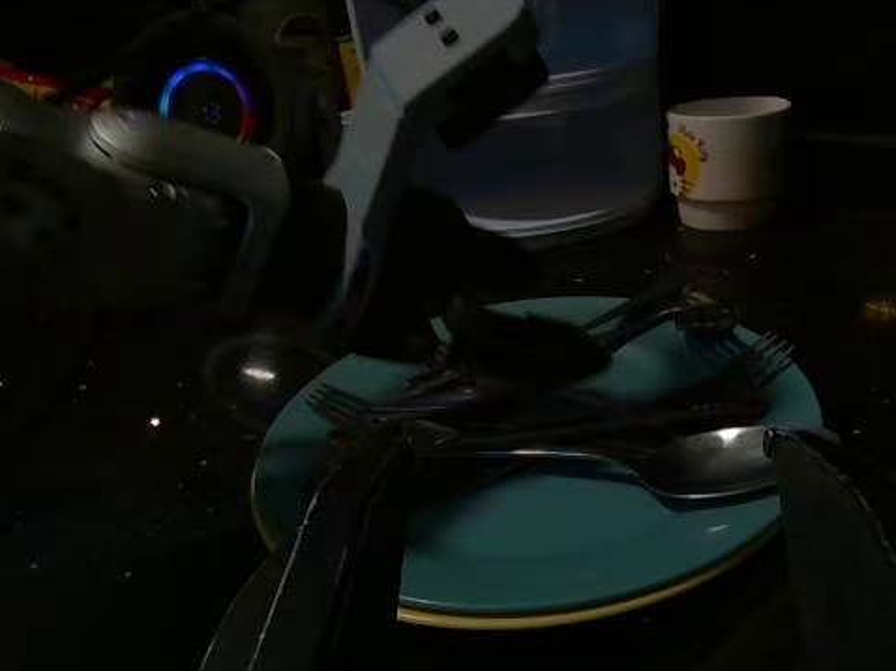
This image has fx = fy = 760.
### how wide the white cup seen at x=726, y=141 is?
About 7.8 centimeters.

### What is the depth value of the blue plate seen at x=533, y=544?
I'd say 25.7 centimeters.

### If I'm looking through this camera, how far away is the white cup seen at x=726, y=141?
Maybe 50.9 centimeters.

